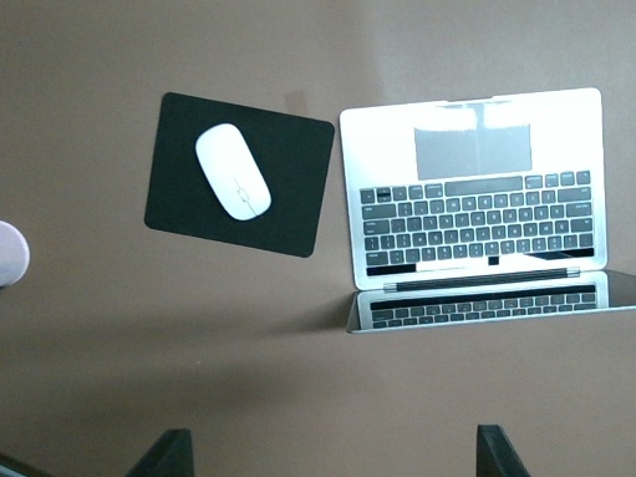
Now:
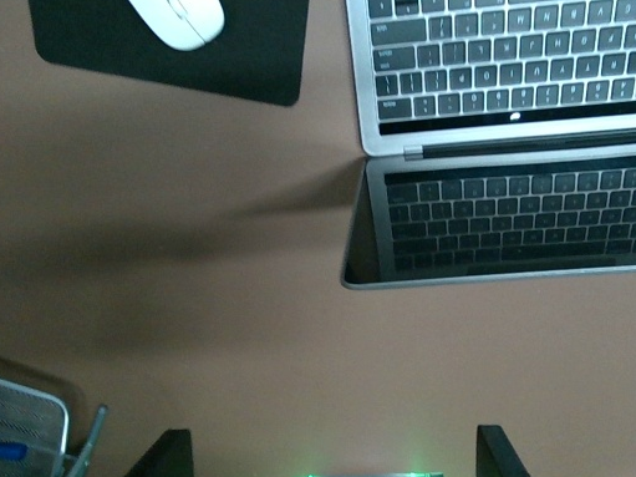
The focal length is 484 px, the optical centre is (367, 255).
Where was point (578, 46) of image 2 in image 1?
[491, 220]
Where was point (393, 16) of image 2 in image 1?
[376, 202]
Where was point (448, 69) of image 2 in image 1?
[411, 233]
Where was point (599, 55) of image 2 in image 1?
[504, 225]
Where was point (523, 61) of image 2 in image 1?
[458, 229]
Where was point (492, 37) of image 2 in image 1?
[437, 215]
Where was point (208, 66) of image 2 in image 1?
[255, 231]
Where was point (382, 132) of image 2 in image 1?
[369, 274]
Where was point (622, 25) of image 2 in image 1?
[516, 208]
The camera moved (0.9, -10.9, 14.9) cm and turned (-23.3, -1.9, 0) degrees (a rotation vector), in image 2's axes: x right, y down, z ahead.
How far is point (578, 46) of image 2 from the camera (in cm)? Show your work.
Same point in image 1: (491, 220)
Lens distortion: small
With the camera's turn undone = (491, 220) rotated by (23.3, 1.9, 0) degrees = (525, 2)
Disparity in x = 525 - 578 = -53 px
Pixels from centre = 525 - 367 = 158 px
Depth = (focal length · move right - pixels from centre · move ahead) / disparity = (484 · 0.9 - 158 · 14.9) / (-53) = (435.6 - 2354.2) / (-53) = -1918.6 / (-53) = 36.2 cm
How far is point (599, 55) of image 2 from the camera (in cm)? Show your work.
Same point in image 1: (504, 225)
Lens distortion: small
With the camera's turn undone = (504, 225) rotated by (23.3, 1.9, 0) degrees = (539, 8)
Disparity in x = 539 - 599 = -60 px
Pixels from centre = 539 - 367 = 172 px
Depth = (focal length · move right - pixels from centre · move ahead) / disparity = (484 · 0.9 - 172 · 14.9) / (-60) = (435.6 - 2562.8) / (-60) = -2127.2 / (-60) = 35.5 cm
